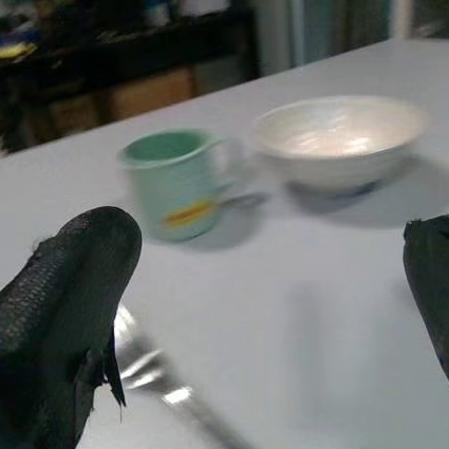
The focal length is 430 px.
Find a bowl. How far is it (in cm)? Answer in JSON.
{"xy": [340, 141], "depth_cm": 45.0}
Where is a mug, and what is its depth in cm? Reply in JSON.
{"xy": [173, 182], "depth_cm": 33.8}
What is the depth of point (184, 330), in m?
0.277
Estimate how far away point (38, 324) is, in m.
0.061
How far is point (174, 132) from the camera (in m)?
0.390
